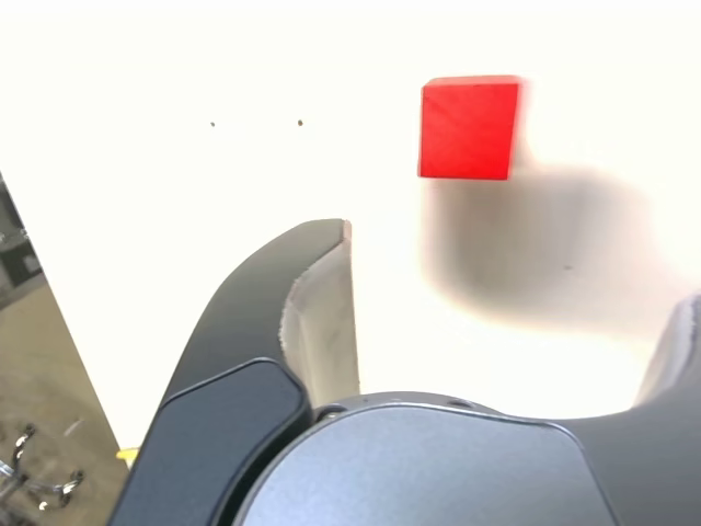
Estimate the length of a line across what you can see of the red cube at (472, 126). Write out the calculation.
Physical span ~ 4.0 cm
Edge pixels: (421, 125), (516, 128)
Apparent span = sqrt((516 - 421)**2 + (128 - 125)**2) = 95 px
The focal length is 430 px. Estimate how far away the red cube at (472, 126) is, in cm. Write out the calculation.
Depth = focal length * physical span / apparent span = 430 * 4.0 / 95 = 18.1 cm
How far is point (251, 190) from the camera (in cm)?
27.9
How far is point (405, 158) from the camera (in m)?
0.240
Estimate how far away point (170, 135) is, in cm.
27.7
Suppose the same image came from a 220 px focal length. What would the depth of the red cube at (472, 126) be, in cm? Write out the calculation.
Depth = focal length * physical span / apparent span = 220 * 4.0 / 95 = 9.3 cm
